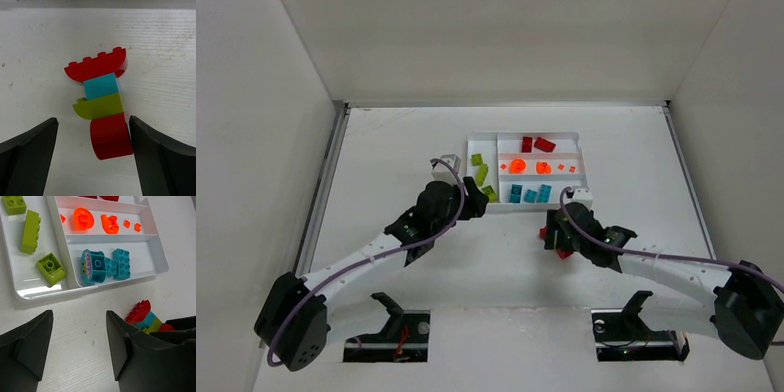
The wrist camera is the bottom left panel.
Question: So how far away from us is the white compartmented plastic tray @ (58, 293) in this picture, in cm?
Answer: 24.1 centimetres.

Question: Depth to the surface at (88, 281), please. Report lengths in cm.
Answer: 28.8 centimetres.

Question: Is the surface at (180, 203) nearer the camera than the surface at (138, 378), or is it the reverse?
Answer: The surface at (138, 378).

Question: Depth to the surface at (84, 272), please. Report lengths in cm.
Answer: 30.0 centimetres.

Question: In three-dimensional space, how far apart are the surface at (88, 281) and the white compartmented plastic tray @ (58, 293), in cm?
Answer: 6.7 centimetres.

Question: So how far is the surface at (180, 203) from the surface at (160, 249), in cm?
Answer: 29.3 centimetres.

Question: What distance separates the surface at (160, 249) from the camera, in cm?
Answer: 41.8 centimetres.

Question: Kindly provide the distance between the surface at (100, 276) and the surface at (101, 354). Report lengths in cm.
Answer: 15.1 centimetres.

